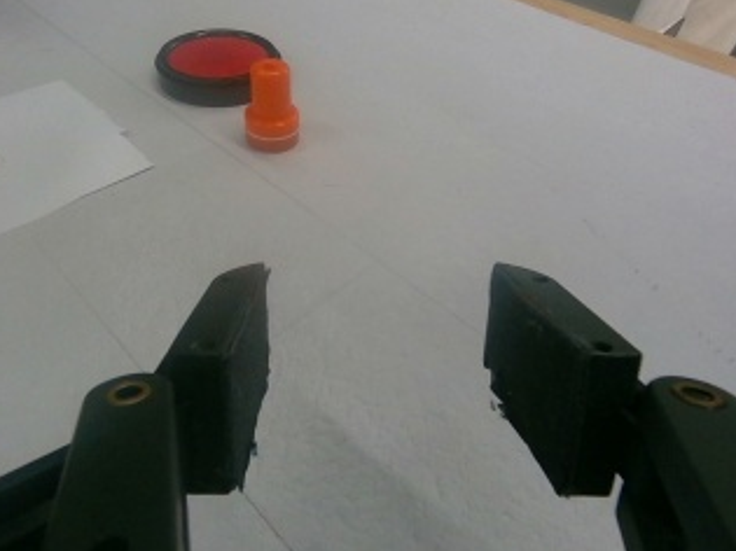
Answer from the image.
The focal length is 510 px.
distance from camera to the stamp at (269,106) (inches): 8.9
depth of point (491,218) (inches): 8.7
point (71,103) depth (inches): 9.9
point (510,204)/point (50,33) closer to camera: point (510,204)
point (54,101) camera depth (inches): 10.0
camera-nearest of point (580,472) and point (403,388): point (580,472)
